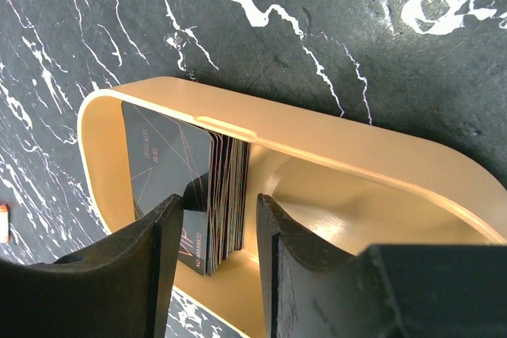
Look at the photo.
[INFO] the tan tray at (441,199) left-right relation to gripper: right
